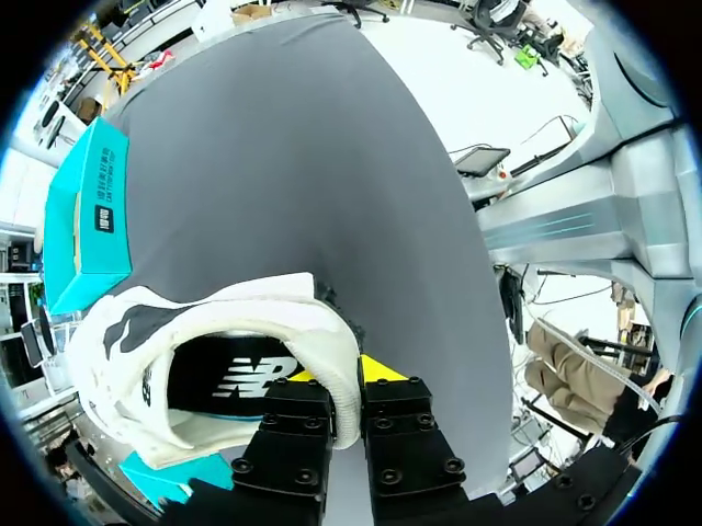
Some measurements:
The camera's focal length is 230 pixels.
The range from the camera to point <320, 236> is 34.5 cm.
The range from the camera to point <472, 102> is 98.2 cm.
The range from the camera to point <205, 319> is 8.6 cm.
The range from the camera to point <528, 318> is 118.5 cm.
The range from the camera to point <259, 198> is 33.8 cm.
The range from the camera to point <457, 168> is 78.0 cm.
The distance of point <205, 319> from point <320, 236> is about 26.9 cm.
